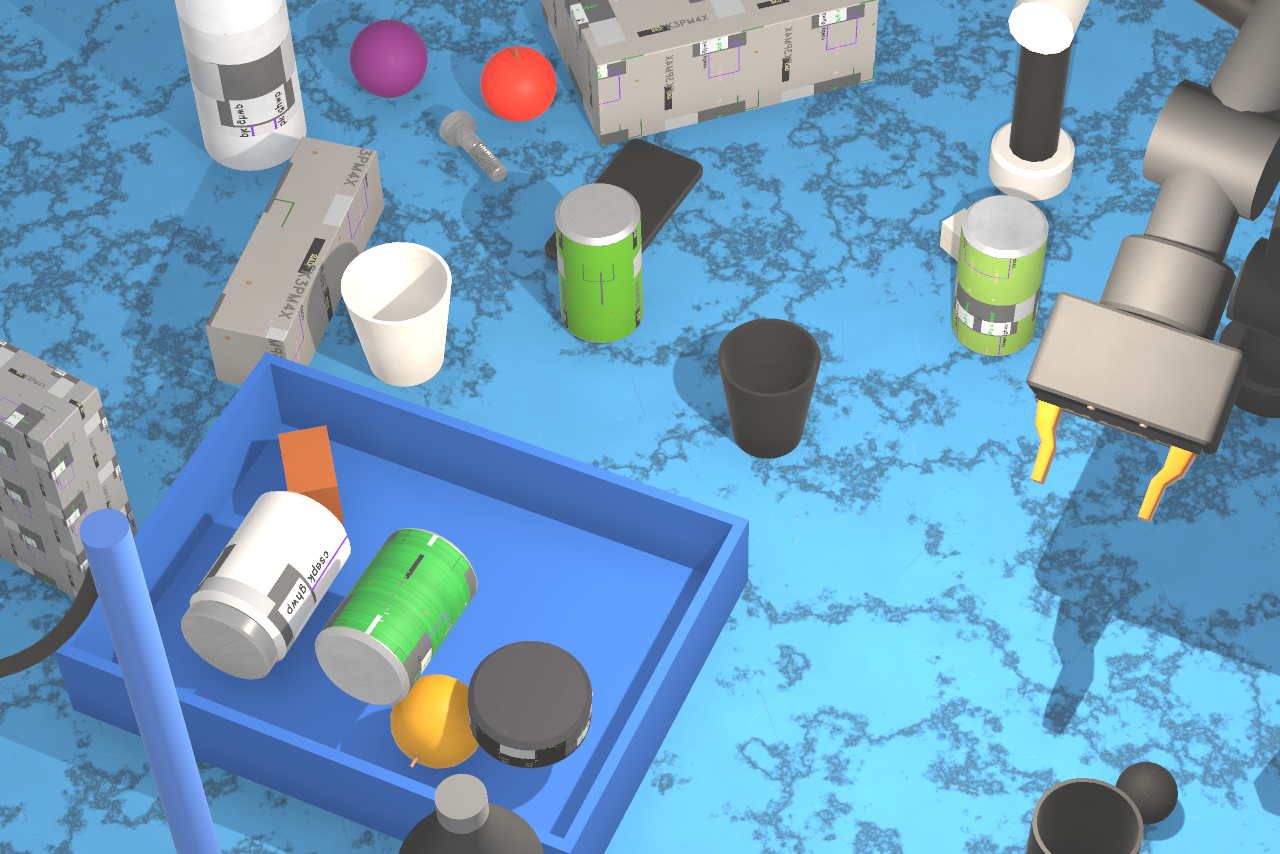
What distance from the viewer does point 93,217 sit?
7.402ft

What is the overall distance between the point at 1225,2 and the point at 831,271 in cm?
38.5

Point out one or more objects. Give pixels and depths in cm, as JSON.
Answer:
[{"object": "block", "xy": [311, 467], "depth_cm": 202.1}, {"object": "cup", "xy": [399, 310], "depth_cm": 215.2}]

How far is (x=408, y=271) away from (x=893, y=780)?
1.852ft

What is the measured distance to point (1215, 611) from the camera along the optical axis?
1.981 metres

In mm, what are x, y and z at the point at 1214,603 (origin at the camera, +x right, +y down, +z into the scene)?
(422, 130, 1985)

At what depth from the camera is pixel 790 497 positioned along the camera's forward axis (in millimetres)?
2055

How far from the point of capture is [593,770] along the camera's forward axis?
6.244ft

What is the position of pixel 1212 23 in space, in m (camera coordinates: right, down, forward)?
(0.503, -0.354, 2.375)

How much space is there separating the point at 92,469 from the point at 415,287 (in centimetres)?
33.1

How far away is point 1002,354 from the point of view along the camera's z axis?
2133 millimetres

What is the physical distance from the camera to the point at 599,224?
2071 millimetres

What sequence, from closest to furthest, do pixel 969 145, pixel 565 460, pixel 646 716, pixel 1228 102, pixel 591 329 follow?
pixel 1228 102, pixel 646 716, pixel 565 460, pixel 591 329, pixel 969 145

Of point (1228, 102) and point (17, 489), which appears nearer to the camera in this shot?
point (1228, 102)

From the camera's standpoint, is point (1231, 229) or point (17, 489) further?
point (17, 489)

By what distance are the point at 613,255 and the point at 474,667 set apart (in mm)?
342

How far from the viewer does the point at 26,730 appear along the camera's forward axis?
1.938 metres

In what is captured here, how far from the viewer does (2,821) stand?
189.1 cm
